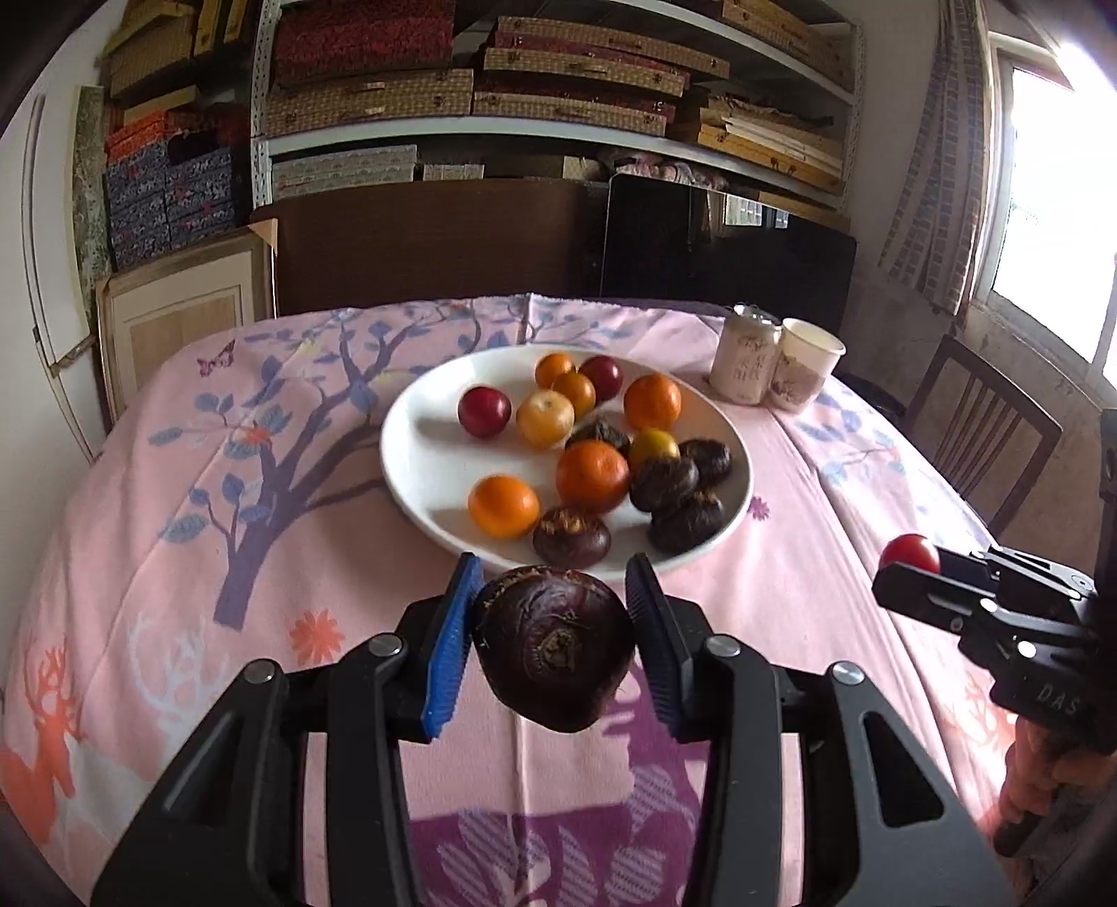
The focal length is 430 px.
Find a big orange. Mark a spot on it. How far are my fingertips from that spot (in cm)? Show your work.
Where the fingertips would meet: at (551, 571), depth ~ 13.1 cm
Big orange: at (653, 398), depth ~ 32.3 cm
Ahead = object depth - fingertip depth = 32.3 - 13.1 = 19.2 cm
Right of the fingertips ~ 7.8 cm
Down from the fingertips ~ -8.2 cm
Straight-line distance = sqrt(ahead**2 + right**2 + down**2) = sqrt(19.2**2 + 7.8**2 + (-8.2)**2) = 22.3 cm
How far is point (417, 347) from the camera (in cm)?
43.2
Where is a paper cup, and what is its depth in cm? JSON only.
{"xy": [812, 351], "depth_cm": 35.9}
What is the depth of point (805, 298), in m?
1.21
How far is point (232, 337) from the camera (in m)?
0.43
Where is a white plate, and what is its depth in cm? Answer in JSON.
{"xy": [432, 464], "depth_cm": 28.6}
